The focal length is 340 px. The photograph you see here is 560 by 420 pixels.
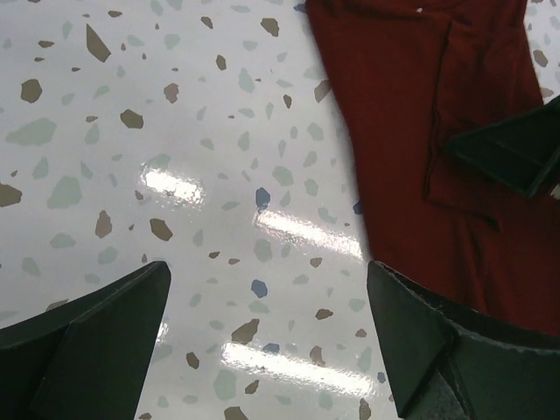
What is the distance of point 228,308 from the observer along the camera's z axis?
274mm

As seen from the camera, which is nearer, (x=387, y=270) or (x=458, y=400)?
(x=458, y=400)

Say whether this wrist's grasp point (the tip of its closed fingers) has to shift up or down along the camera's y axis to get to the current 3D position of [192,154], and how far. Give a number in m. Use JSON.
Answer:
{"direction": "up", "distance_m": 0.072}

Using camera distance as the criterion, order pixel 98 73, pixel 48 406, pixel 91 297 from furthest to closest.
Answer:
pixel 98 73, pixel 91 297, pixel 48 406

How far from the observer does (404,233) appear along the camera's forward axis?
308mm

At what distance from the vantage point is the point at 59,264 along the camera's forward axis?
0.829 feet

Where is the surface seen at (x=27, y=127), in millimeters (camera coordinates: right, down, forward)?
(-197, -65, 257)

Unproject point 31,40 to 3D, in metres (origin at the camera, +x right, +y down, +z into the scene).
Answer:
(-0.198, -0.134, 0.264)

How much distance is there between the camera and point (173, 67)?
0.284 meters

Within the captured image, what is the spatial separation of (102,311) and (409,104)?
0.312 m

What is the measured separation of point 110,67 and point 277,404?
0.305 m

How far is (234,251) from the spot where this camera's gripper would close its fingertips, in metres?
0.136

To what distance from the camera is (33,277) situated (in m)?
0.248

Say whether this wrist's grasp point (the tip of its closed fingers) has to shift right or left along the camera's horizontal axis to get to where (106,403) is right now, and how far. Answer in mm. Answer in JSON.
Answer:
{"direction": "left", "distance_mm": 42}

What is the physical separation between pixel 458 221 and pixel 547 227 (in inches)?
3.69

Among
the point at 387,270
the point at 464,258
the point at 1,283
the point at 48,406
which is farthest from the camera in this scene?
the point at 464,258

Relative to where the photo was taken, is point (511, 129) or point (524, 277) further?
point (524, 277)

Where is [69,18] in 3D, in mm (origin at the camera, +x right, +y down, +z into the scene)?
(-174, -156, 271)

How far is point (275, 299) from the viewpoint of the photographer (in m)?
0.283

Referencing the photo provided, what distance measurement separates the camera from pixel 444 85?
32.7 centimetres

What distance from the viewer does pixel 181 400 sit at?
0.856ft

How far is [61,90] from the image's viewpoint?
0.265 meters

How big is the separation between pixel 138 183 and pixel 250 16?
17.8cm

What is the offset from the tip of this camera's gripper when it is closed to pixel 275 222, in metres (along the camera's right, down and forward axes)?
(-0.001, -0.016, 0.141)

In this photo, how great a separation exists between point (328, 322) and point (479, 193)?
0.187 m

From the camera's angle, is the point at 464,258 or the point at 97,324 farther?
the point at 464,258

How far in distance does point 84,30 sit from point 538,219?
0.440 metres
